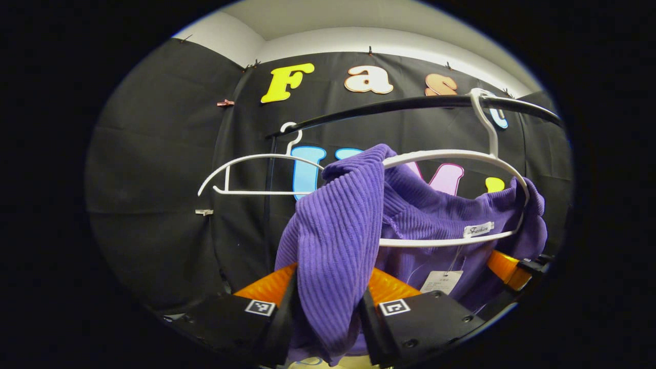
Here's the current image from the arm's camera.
Could you estimate how far pixel column 348, row 192 is from the camera, in cm? Leave out the unit.
9.4
Between pixel column 339, row 92 and pixel column 451, row 164, what's closest to the camera?
pixel column 451, row 164
Depth check: is pixel column 430, row 210 in front of pixel column 295, row 284 from the camera's point of view? True or false?
false
what's the real distance pixel column 430, row 210 to pixel column 348, row 192
[cm] Leave out the unit.
11.8
please estimate depth for pixel column 260, row 264
[cm] Leave out the unit.
75.4
Give the depth of pixel column 451, row 203 relative to the camera. [cm] Leave out the unit.
14.8
